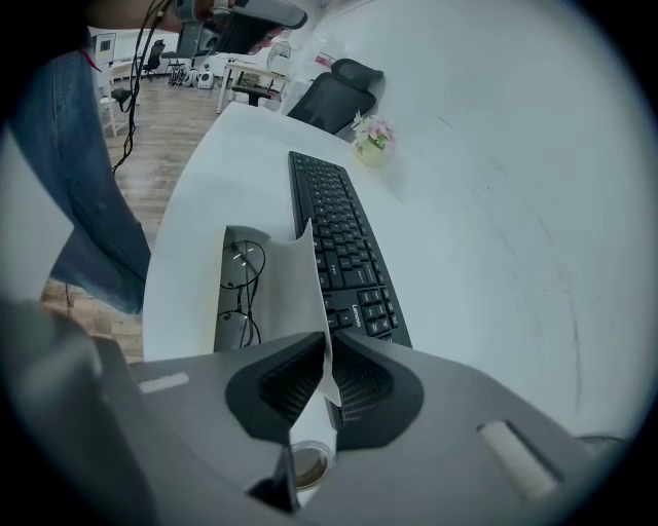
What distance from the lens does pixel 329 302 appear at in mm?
165

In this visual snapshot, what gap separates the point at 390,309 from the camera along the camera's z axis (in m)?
0.198

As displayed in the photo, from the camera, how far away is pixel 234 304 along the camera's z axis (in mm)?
131

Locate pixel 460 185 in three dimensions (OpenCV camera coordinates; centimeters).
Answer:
(38.1, -21.3, 34.7)

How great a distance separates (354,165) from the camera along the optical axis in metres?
0.450

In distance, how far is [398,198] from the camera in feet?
1.711

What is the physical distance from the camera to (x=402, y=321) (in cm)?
20.3

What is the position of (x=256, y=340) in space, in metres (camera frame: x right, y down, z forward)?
(-0.068, 0.077, 0.128)

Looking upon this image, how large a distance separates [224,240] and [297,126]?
481mm

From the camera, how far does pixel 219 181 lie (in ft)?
0.591

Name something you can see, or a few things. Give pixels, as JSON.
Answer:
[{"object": "case lid", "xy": [304, 282]}]

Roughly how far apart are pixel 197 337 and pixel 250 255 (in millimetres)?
96

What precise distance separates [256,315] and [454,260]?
49.1cm

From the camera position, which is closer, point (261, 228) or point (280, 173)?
point (261, 228)

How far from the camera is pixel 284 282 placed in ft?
0.502

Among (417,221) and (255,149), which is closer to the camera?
(255,149)

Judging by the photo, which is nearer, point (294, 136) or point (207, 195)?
point (207, 195)

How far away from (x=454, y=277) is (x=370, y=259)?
0.331 m
